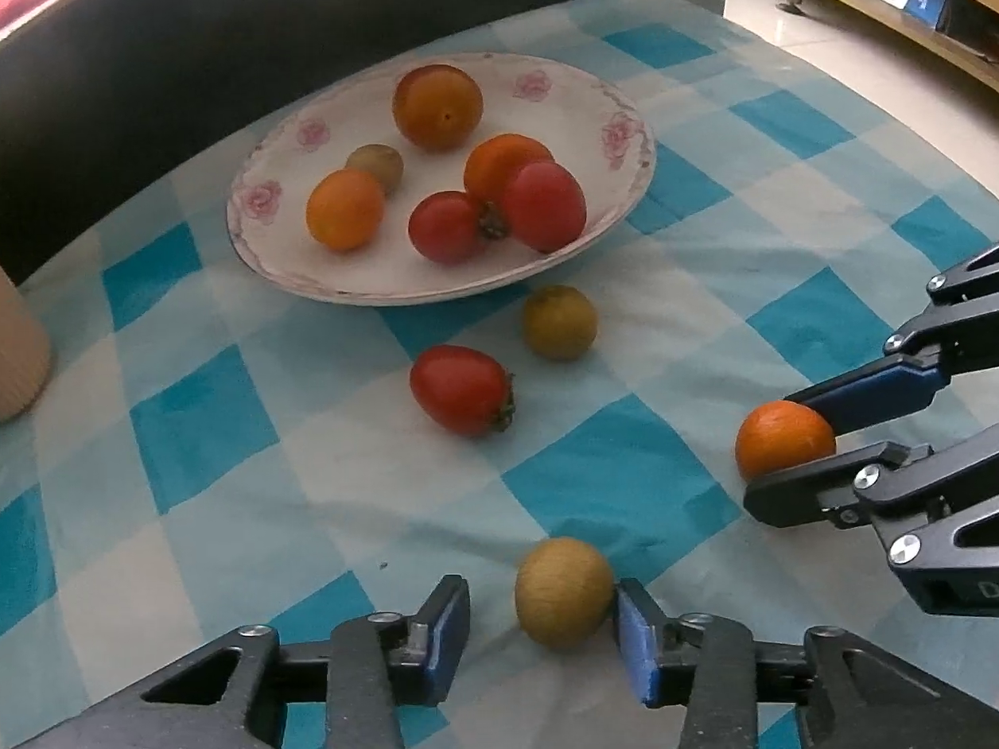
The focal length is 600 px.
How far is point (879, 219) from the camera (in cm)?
24.0
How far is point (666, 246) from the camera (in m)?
0.23
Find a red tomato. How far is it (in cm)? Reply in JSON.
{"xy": [460, 389], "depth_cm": 17.8}
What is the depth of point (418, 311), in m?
0.22
